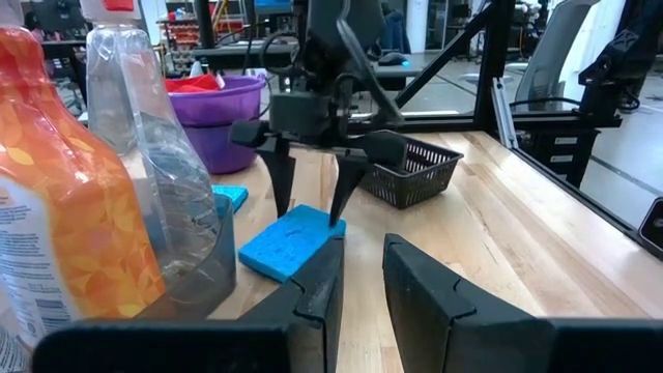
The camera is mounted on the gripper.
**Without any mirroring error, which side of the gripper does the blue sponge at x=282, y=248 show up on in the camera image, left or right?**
left

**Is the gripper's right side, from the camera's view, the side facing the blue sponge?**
no

